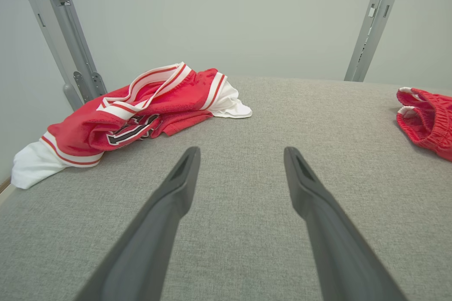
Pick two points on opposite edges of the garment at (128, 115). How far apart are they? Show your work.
Physical size: about 29.7 cm
Opposite edges: (20, 151), (228, 83)
Size in pixels = sqrt((228 - 20)^2 + (151 - 83)^2) = 219 px
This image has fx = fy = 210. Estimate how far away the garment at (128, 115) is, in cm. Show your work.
Distance = focal length * physical size / size in pixels = 210 * 29.7 / 219 = 28.5 cm
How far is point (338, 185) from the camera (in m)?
0.230
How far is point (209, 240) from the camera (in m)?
0.188
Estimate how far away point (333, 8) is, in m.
0.648
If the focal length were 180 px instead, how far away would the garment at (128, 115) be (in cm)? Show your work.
Distance = focal length * physical size / size in pixels = 180 * 29.7 / 219 = 24.4 cm
